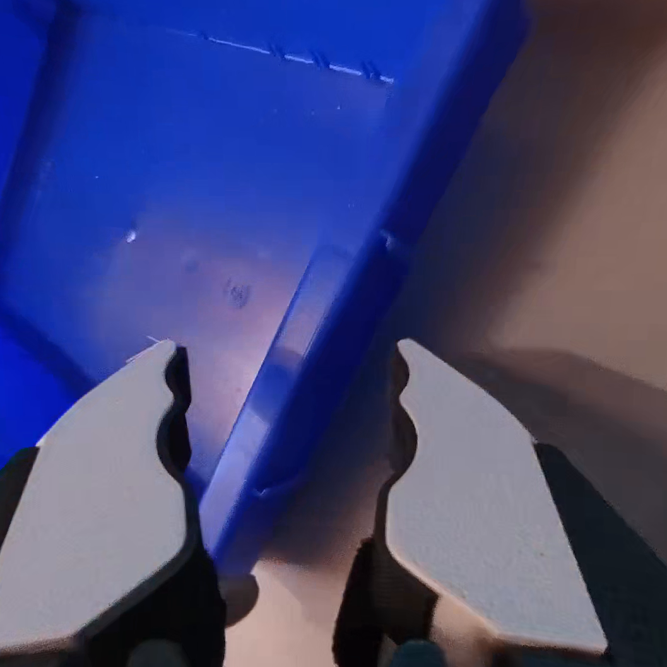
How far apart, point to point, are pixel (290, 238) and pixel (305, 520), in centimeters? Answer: 10.7
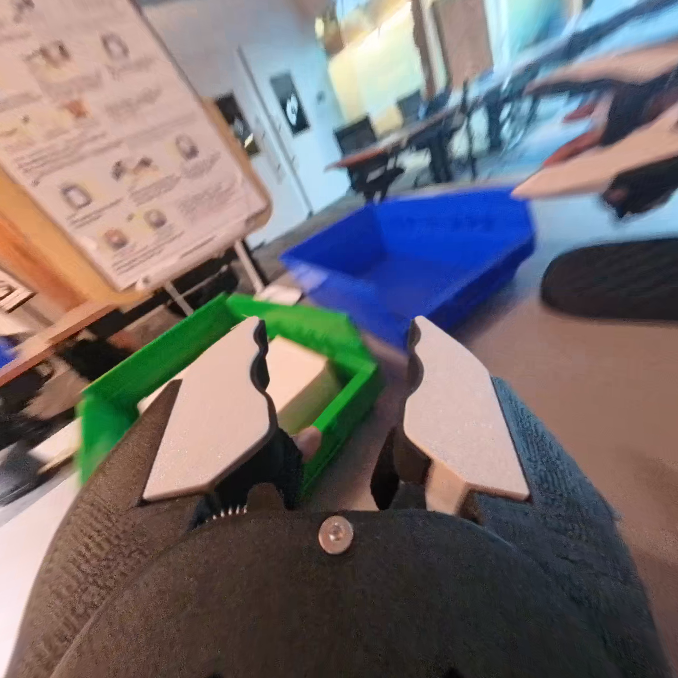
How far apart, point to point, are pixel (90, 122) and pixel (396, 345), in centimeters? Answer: 53.2
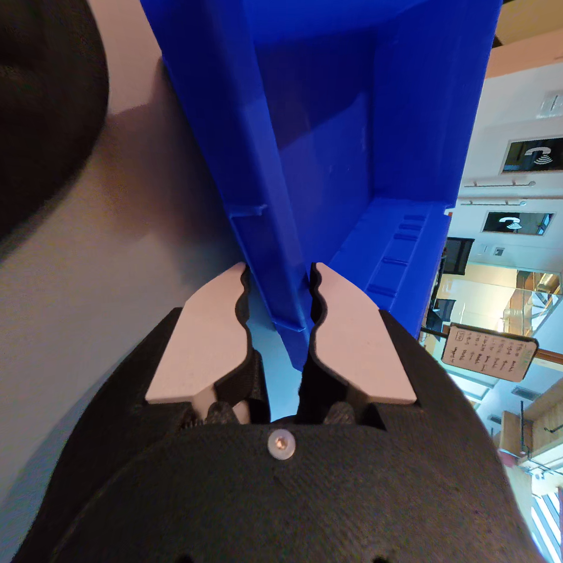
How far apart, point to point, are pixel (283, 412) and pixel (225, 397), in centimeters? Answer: 22.0
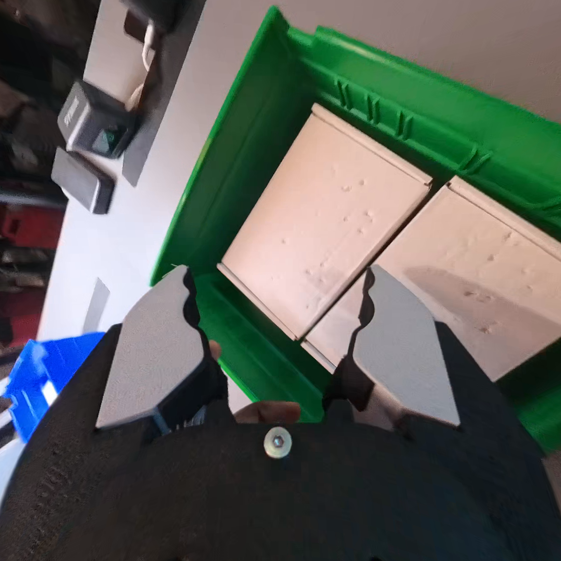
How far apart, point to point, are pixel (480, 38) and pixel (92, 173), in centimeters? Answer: 47.1
